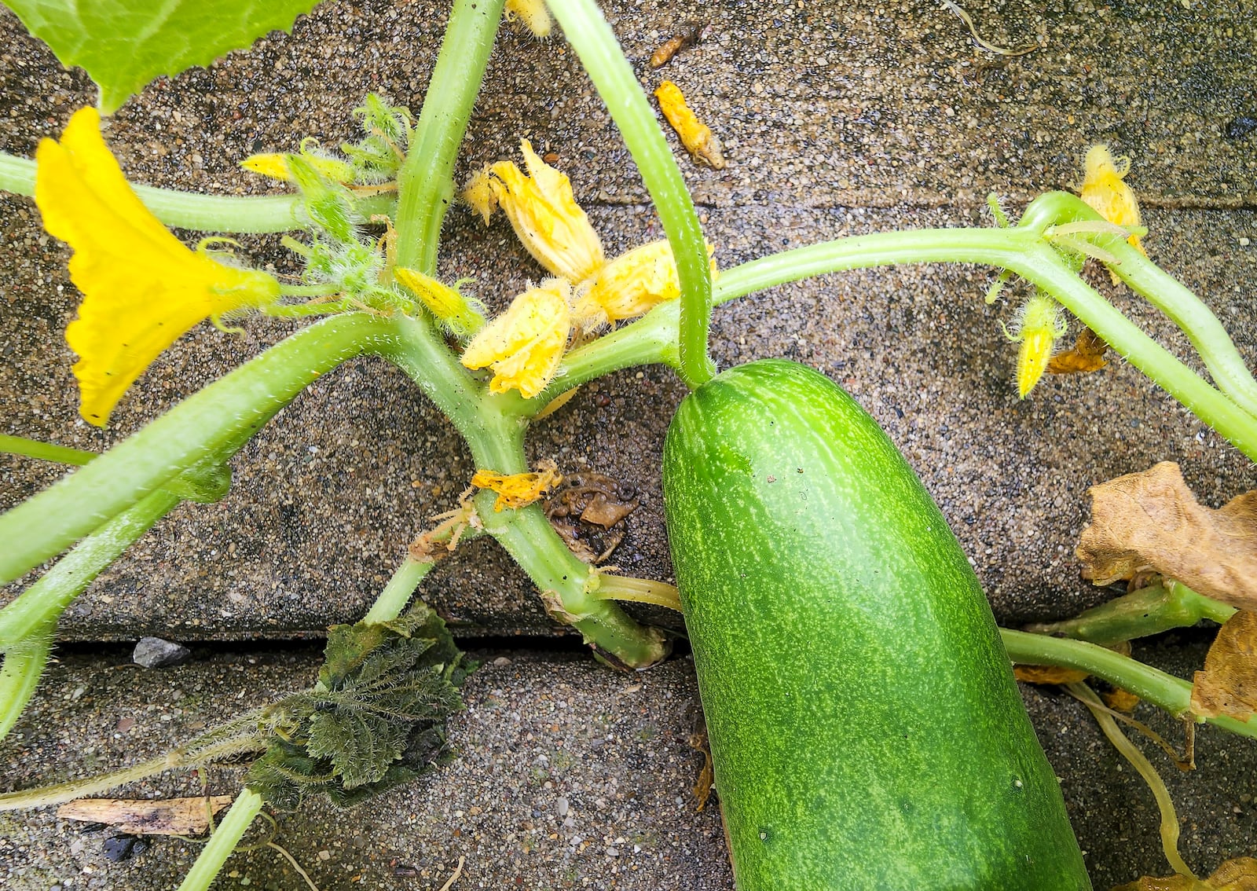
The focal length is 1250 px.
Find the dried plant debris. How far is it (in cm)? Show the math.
Location: (364, 713)
Edges: (269, 803), (450, 637)
Span in the image = √((450 - 269)² + (803 - 637)²) = 246 px
Physical span ≈ 3.5 cm
Depth = focal length × physical span / span in the image = 1250 × 3.5 / 246 = 17.8 cm
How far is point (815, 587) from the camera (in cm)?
16.2
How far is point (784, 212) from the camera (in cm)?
19.4
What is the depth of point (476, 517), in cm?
17.8
